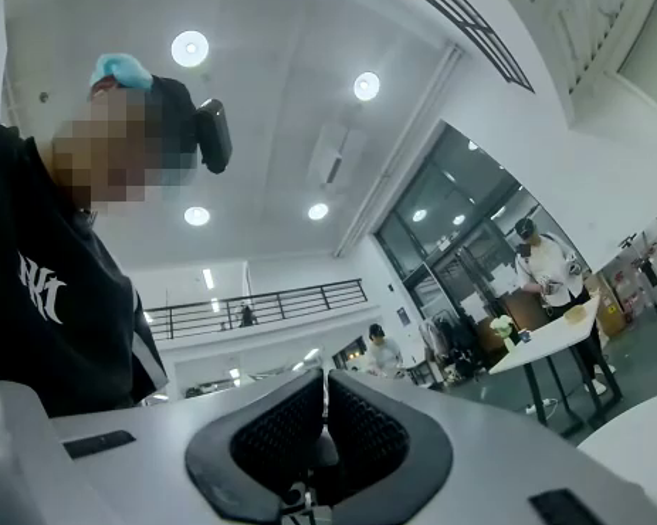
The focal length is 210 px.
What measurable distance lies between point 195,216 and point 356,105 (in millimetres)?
3666

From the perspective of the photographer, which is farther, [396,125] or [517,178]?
[396,125]

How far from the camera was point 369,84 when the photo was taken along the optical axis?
10.184ft

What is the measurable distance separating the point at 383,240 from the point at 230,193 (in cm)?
392.9

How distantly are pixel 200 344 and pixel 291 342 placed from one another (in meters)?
1.905

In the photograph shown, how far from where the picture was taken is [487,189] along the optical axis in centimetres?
323.5

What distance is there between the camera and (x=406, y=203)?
4.922 metres

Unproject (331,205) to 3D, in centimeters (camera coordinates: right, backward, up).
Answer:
(7.0, -510.9, 139.0)

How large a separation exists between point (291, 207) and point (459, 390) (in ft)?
16.308

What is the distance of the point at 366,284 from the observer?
19.052 feet

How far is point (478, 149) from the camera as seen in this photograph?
3.247m

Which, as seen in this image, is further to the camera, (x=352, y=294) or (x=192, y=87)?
(x=352, y=294)

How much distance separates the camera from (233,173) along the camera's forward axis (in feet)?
12.658

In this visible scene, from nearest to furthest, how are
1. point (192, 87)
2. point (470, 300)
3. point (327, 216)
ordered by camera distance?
point (192, 87), point (470, 300), point (327, 216)

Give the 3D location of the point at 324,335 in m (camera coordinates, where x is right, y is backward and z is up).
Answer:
(-0.099, -4.912, -1.724)

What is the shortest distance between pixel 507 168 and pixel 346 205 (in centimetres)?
347.7

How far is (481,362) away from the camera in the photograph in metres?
3.353

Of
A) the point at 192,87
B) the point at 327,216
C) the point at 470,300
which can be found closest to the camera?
the point at 192,87

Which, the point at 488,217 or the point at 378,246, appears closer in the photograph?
the point at 488,217

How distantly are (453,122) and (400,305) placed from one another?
158.04 inches

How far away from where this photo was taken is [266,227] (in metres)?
5.031

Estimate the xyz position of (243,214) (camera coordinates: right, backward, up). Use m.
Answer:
(-1.905, -4.589, 1.072)

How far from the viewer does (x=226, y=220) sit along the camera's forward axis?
4522 mm
